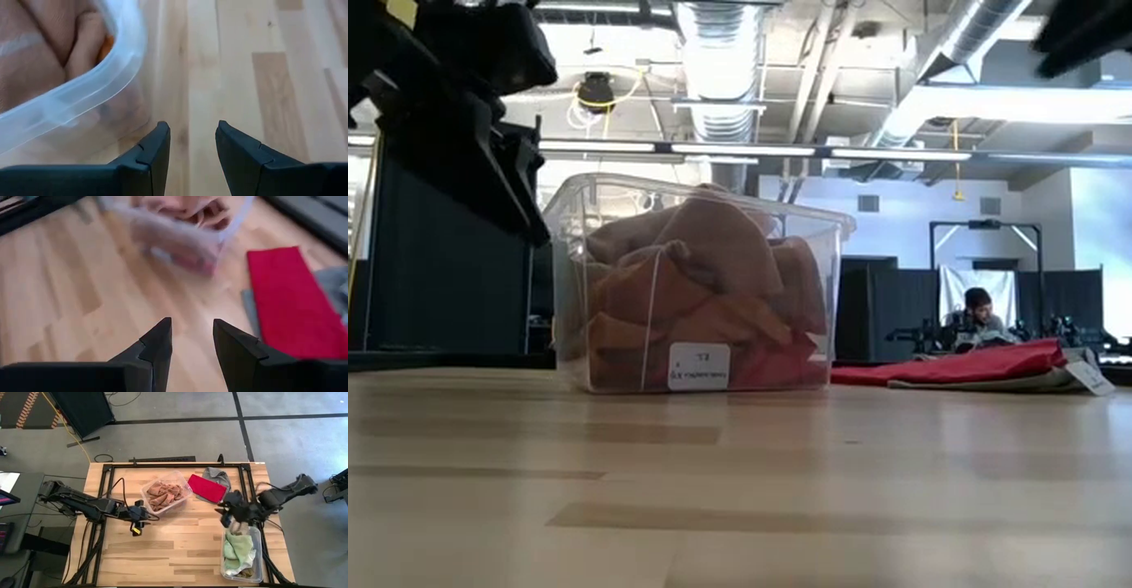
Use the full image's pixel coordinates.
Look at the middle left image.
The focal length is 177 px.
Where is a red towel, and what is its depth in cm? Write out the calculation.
Location: (287, 299)
Opposite edges: (257, 312), (327, 299)
Span in pixels = sqrt((327 - 257)^2 + (312 - 299)^2) = 71 px
Physical span ≈ 13.2 cm
Distance from the camera = focal length * physical span / span in pixels = 177 * 13.2 / 71 = 32.9 cm
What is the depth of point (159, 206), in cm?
29.4
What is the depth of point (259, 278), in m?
0.363
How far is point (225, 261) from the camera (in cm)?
39.9
